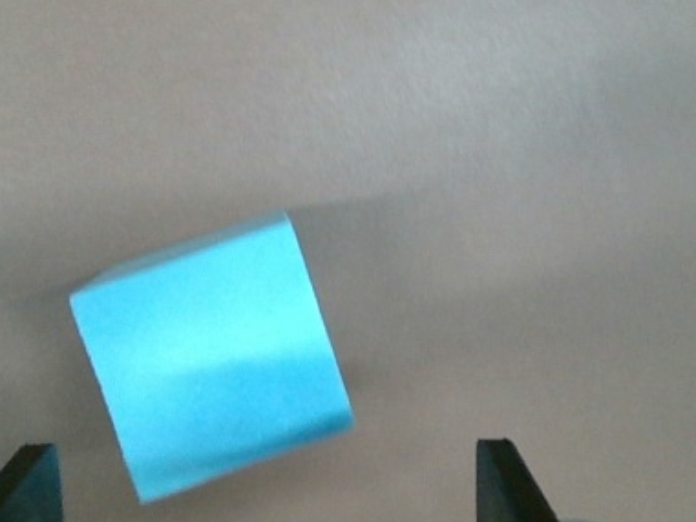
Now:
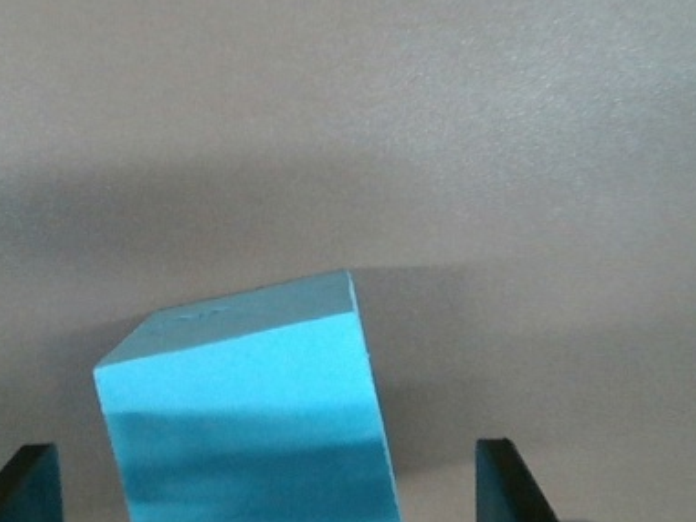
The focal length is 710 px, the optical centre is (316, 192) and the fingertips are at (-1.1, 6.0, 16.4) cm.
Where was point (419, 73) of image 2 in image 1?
[327, 34]
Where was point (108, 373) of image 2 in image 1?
[83, 299]
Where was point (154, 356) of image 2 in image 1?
[122, 280]
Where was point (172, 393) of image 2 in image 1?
[141, 312]
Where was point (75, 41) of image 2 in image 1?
[17, 28]
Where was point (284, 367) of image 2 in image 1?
[237, 281]
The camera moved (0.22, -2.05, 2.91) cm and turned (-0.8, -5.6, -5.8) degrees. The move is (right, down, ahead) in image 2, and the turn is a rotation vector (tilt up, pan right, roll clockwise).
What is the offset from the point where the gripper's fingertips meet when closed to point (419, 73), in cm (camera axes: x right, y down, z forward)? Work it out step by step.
Match in image 1: (327, 34)
Lens distortion: small
Without the rotation = (327, 34) rotated by (0.8, 5.6, 5.8) degrees = (413, 28)
Shift in y = 28 − 73 = -45 px
Pixels from centre = 28 − 192 = -164 px
Depth = (focal length × move down − pixels from centre × move ahead) ÷ shift = (710 × (-2.05) − (-164) × 2.91) ÷ (-45) = (-1455.5 − (-477.24)) ÷ (-45) = -978.26 ÷ (-45) = 21.7 cm
Right of the camera = (x − centre x) × depth ÷ focal length = (419 − 316) × 21.7 ÷ 710 = 3.1 cm
Down from the camera = (y − centre y) × depth ÷ focal length = (73 − 192) × 21.7 ÷ 710 = -3.6 cm
Offset = (right, down, depth) − fingertips = (3.1, -3.6, 21.7) − (-1.1, 6.0, 16.4) = (4.2, -9.6, 5.3) cm
If I closed now, would that point be between the fingertips? no
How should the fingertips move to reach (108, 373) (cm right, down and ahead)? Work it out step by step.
Match in image 1: (83, 299)
Lens distortion: small
Without the rotation = (83, 299) rotated by (0.8, 5.6, 5.8) degrees = (149, 266)
Shift in y = 266 − 373 = -107 px
Pixels from centre = 266 − 192 = 74 px
Depth = (focal length × move down − pixels from centre × move ahead) ÷ shift = (710 × (-2.05) − 74 × 2.91) ÷ (-107) = (-1455.5 − 215.34) ÷ (-107) = -1670.84 ÷ (-107) = 15.6 cm
Right of the camera = (x − centre x) × depth ÷ focal length = (108 − 316) × 15.6 ÷ 710 = -4.6 cm
Down from the camera = (y − centre y) × depth ÷ focal length = (373 − 192) × 15.6 ÷ 710 = 4.0 cm
Offset = (right, down, depth) − fingertips = (-4.6, 4.0, 15.6) − (-1.1, 6.0, 16.4) = (-3.5, -2.0, -0.8) cm
If I closed now, would that point be between the fingertips? no
